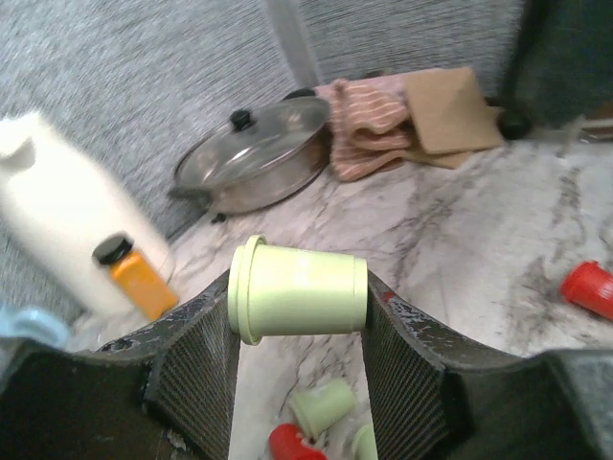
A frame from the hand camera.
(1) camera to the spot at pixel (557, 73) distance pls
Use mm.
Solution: Around 98mm.
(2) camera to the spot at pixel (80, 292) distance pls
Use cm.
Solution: Around 46.1cm.
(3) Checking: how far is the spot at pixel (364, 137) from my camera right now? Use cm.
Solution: Around 51.0cm.
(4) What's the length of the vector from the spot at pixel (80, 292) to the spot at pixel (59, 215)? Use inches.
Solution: Around 4.3in.
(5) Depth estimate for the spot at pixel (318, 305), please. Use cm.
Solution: Around 11.2cm.
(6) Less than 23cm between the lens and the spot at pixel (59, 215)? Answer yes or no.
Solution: No.
